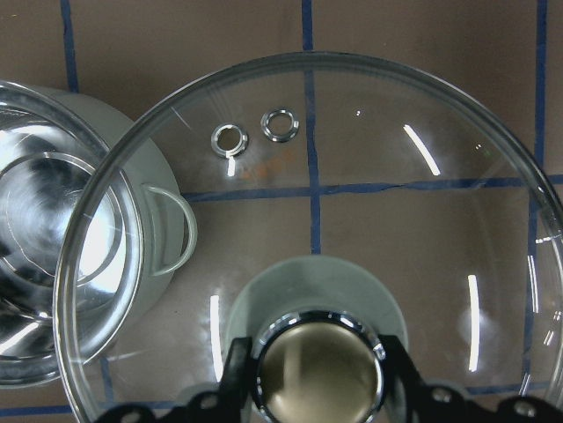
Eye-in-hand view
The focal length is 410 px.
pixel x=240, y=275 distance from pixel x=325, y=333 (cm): 31.5
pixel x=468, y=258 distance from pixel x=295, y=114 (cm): 22.7
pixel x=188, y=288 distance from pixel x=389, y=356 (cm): 33.9
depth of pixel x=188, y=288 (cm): 44.5
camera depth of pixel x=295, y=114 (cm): 39.9
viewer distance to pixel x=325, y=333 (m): 0.129
